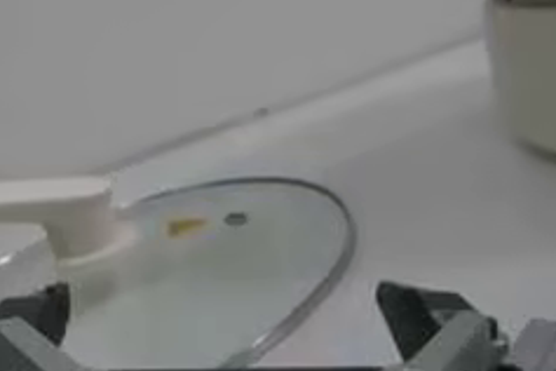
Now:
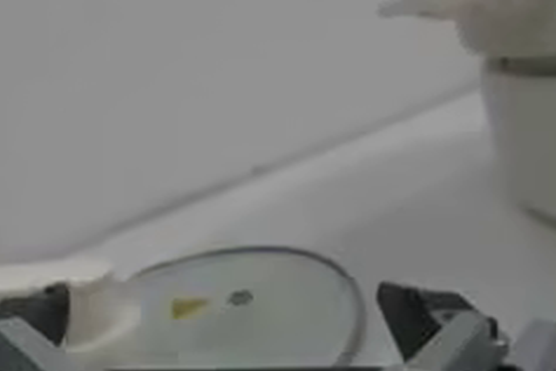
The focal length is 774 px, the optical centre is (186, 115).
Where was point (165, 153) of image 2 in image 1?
[171, 89]
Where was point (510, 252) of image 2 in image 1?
[500, 182]
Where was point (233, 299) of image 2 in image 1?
[229, 220]
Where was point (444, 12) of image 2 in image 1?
out of view
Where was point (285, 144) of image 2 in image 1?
[290, 84]
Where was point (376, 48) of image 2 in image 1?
out of view
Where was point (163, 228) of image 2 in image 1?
[165, 162]
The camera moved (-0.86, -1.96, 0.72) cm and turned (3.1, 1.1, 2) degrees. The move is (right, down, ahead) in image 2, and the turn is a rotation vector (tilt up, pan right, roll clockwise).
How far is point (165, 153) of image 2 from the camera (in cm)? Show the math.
In image 1: (171, 89)
Lens distortion: small
With the camera's turn undone = (171, 89) rotated by (-3.1, -1.1, -2) degrees = (156, 132)
Parallax in y = 132 - 153 = -21 px
Pixels from centre = 132 - 115 = 17 px
Depth = (focal length * move down - pixels from centre * move ahead) / parallax = (774 * (-1.96) - 17 * 0.72) / (-21) = (-1517.04 - 12.24) / (-21) = -1529.28 / (-21) = 72.8 cm
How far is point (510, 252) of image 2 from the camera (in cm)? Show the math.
In image 1: (500, 182)
Lens distortion: small
With the camera's turn undone = (500, 182) rotated by (-3.1, -1.1, -2) degrees = (487, 213)
Parallax in y = 213 - 252 = -39 px
Pixels from centre = 213 - 115 = 98 px
Depth = (focal length * move down - pixels from centre * move ahead) / parallax = (774 * (-1.96) - 98 * 0.72) / (-39) = (-1517.04 - 70.56) / (-39) = -1587.6 / (-39) = 40.7 cm
